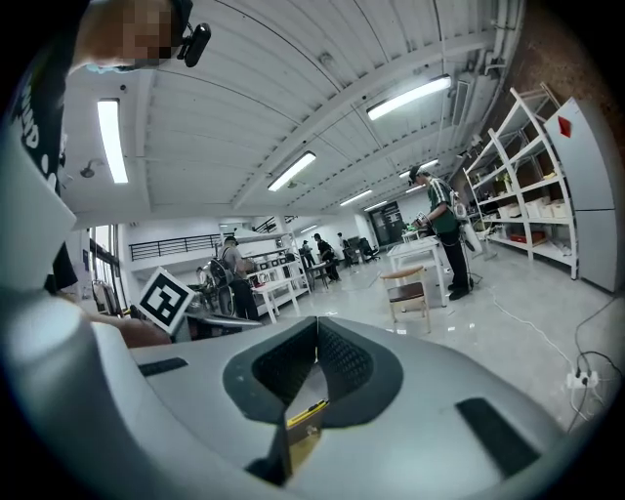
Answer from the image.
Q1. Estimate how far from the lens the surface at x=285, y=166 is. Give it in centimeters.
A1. 281.1 cm

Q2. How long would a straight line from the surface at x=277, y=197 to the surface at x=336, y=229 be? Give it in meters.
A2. 2.222 m

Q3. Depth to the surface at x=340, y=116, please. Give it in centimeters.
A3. 185.5 cm

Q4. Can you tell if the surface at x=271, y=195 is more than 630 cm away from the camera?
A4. no

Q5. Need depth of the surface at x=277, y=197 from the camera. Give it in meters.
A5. 4.097 m

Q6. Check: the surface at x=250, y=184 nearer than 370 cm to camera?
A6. yes

